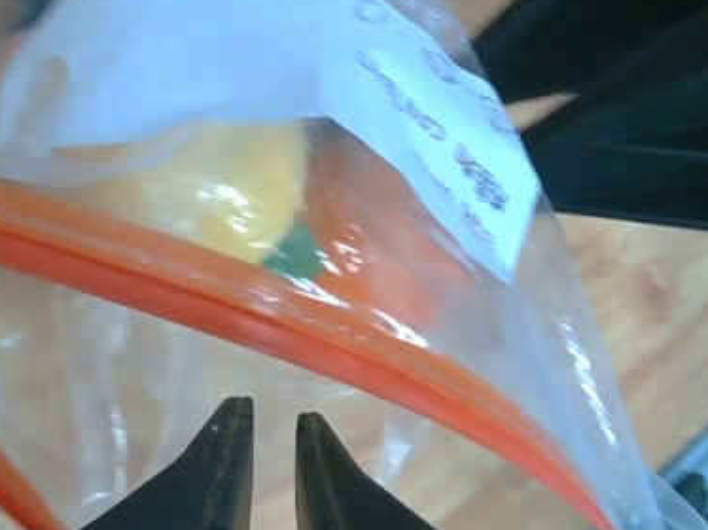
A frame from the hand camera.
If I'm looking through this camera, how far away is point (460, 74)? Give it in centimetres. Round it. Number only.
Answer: 16
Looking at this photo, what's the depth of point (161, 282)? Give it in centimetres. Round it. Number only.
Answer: 10
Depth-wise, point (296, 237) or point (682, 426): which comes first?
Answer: point (296, 237)
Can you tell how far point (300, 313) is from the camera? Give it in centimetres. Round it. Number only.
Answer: 11
